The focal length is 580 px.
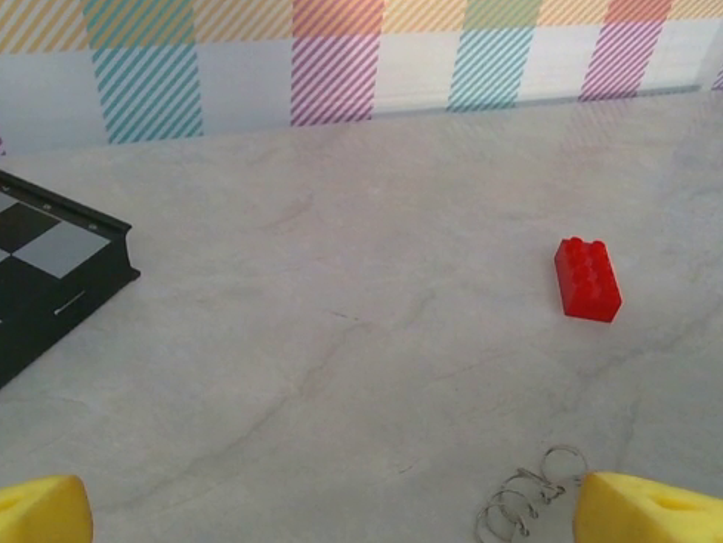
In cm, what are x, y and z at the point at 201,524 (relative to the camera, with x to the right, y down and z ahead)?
(-7.5, 11.9, 26.4)

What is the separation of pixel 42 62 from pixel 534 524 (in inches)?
19.27

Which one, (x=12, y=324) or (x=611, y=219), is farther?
(x=611, y=219)

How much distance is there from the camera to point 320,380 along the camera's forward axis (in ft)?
1.103

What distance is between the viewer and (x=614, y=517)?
0.085 m

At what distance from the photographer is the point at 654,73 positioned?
0.723 m

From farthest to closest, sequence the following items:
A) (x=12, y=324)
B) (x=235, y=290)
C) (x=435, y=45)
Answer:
1. (x=435, y=45)
2. (x=235, y=290)
3. (x=12, y=324)

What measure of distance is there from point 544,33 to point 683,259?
0.975ft

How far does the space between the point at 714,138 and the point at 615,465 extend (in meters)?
0.472

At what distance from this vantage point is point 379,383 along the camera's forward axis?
1.113ft

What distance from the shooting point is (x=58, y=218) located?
36.1cm

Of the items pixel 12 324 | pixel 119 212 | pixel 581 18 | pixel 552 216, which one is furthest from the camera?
pixel 581 18

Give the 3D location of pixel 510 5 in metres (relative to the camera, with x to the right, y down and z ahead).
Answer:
(0.148, -0.266, 0.593)

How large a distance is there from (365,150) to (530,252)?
0.183 metres

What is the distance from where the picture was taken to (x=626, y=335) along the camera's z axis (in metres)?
0.394

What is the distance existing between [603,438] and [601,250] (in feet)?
0.485

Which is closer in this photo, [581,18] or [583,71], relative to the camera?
[581,18]

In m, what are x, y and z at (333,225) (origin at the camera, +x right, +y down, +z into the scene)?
(-0.022, -0.035, 0.451)

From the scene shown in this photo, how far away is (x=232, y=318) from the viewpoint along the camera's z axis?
36.6 cm

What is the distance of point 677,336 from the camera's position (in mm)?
398

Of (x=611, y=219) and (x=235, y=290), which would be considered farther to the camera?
(x=611, y=219)

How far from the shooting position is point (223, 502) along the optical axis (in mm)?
274

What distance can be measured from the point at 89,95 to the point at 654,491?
528 millimetres
